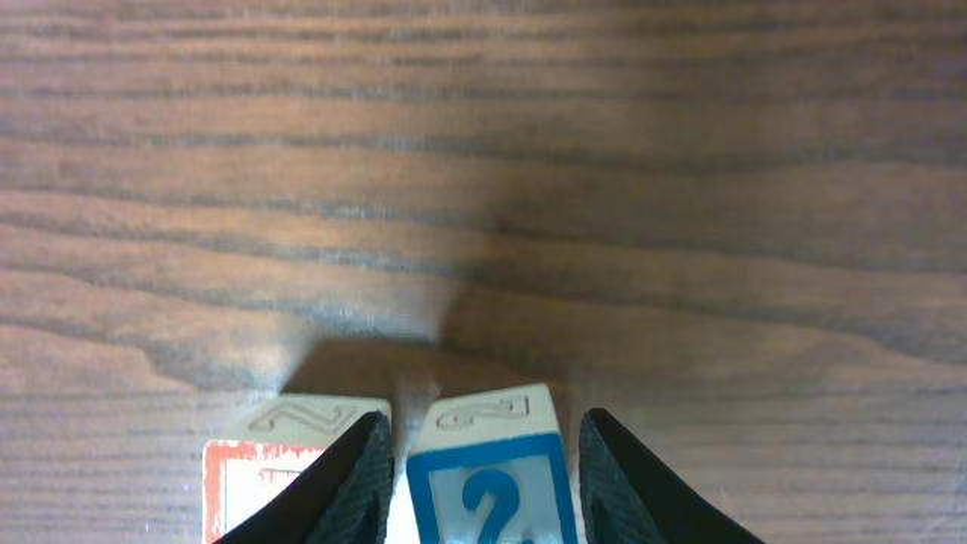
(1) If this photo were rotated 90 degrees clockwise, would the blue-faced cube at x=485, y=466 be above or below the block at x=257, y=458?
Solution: Below.
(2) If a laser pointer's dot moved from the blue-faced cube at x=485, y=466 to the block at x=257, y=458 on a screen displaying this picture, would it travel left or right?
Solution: Left.
